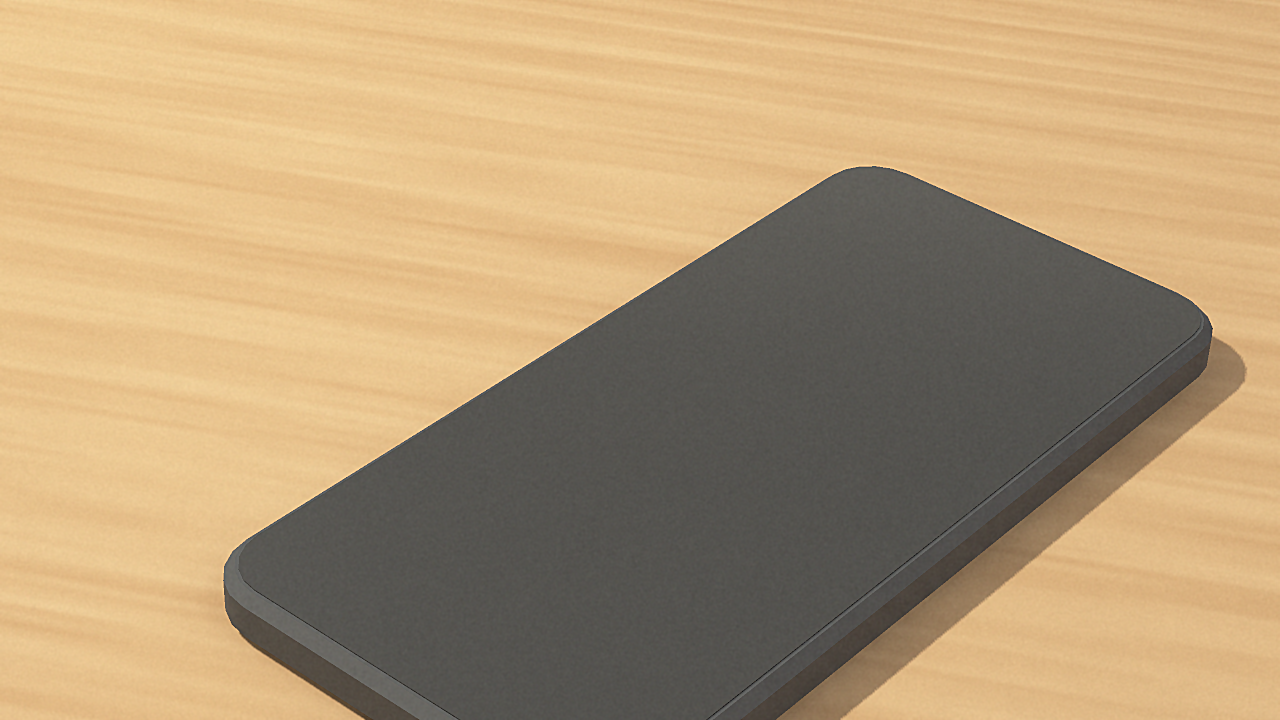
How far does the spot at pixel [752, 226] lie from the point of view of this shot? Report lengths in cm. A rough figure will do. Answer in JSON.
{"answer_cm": 43}

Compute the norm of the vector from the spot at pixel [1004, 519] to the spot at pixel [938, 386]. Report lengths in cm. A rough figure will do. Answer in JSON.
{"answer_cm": 3}

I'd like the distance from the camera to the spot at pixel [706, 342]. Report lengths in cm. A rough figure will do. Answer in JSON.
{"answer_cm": 40}

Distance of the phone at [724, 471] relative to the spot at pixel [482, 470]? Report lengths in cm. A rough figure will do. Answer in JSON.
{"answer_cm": 3}

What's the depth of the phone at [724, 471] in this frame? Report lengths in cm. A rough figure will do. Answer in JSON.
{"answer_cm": 38}

